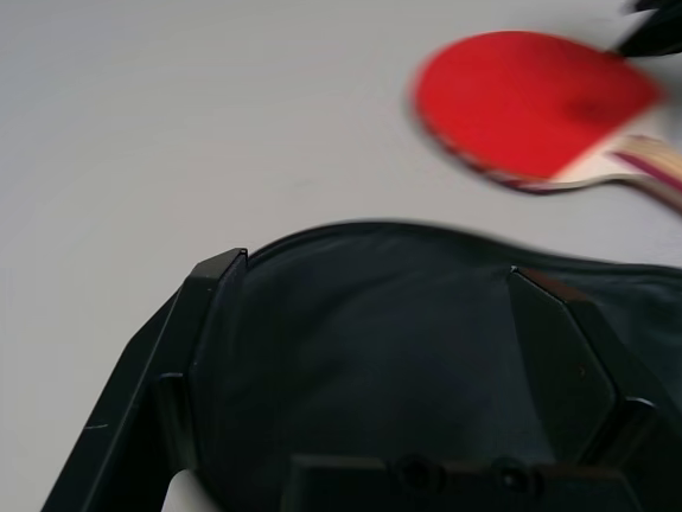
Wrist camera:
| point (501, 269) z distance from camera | 248mm |
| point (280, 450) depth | 207mm |
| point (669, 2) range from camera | 305mm |
